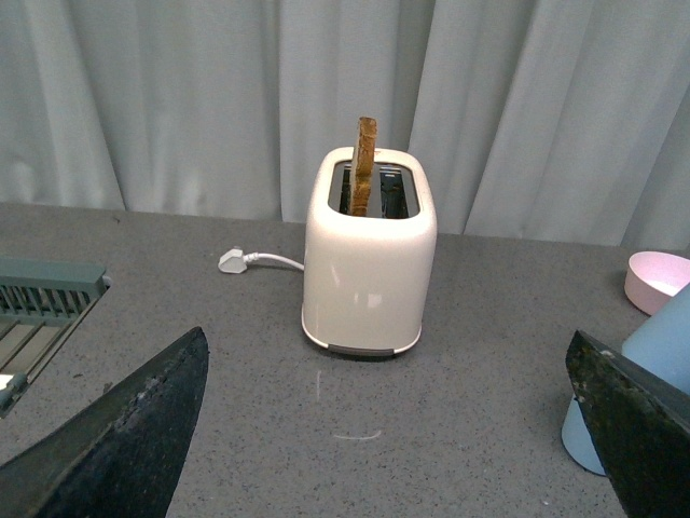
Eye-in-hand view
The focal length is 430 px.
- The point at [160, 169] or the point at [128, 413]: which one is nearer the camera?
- the point at [128, 413]
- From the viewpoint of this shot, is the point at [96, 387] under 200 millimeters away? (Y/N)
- N
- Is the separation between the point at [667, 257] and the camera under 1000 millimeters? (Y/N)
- Y
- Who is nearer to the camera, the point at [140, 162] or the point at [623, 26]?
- the point at [623, 26]
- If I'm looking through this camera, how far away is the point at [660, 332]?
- 310 millimeters
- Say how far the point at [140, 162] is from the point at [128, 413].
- 725 millimeters
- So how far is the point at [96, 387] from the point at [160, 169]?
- 399 millimeters
